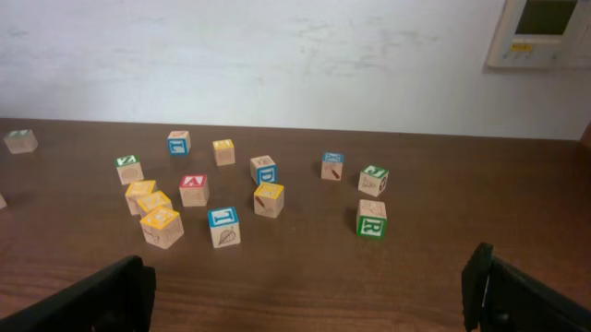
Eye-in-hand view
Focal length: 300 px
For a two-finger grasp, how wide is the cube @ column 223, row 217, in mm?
about 29 millimetres
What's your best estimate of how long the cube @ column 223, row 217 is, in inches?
about 1.6 inches
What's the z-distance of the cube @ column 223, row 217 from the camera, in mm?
about 329 millimetres
